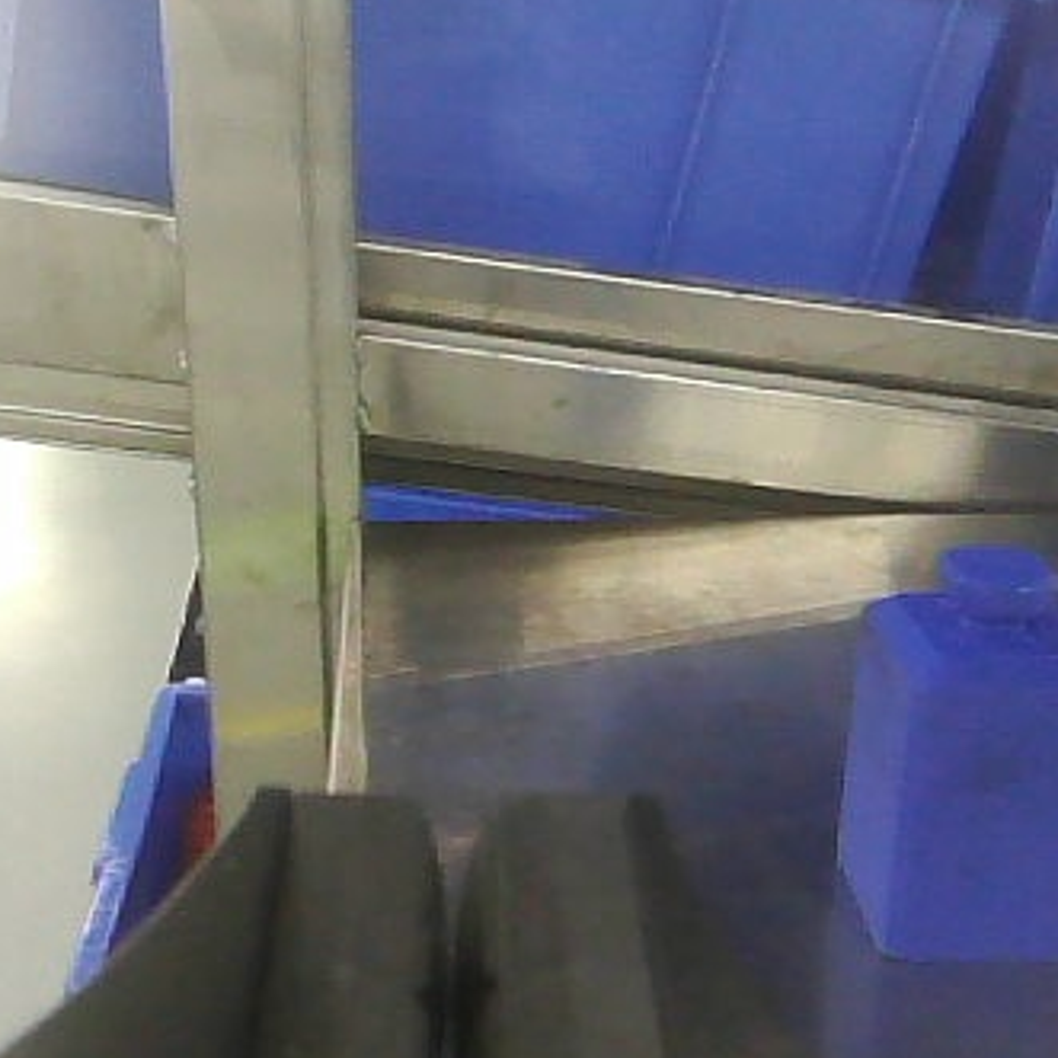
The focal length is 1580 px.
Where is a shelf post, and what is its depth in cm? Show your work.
Location: (260, 314)
Edge pixels: (186, 332), (355, 326)
Size in the image = √((355 - 186)² + (332 - 326)²) = 169 px
Actual size ≈ 6.1 cm
Depth = focal length × actual size / size in the image = 1580 × 6.1 / 169 = 57.0 cm
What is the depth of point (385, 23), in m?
0.65
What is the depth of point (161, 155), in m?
0.64
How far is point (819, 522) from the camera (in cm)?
61.0
